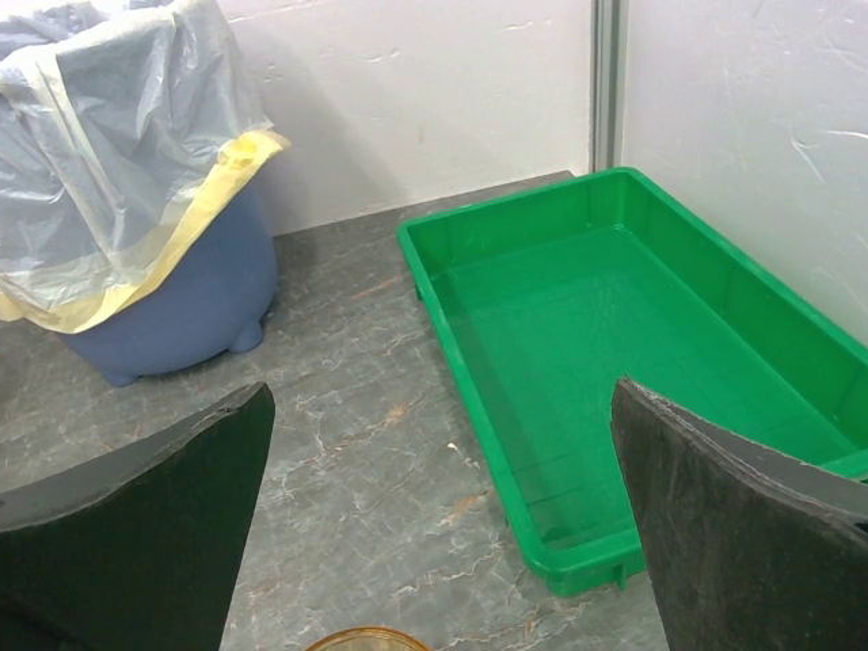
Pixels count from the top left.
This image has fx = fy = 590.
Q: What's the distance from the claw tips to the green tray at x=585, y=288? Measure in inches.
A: 16.4
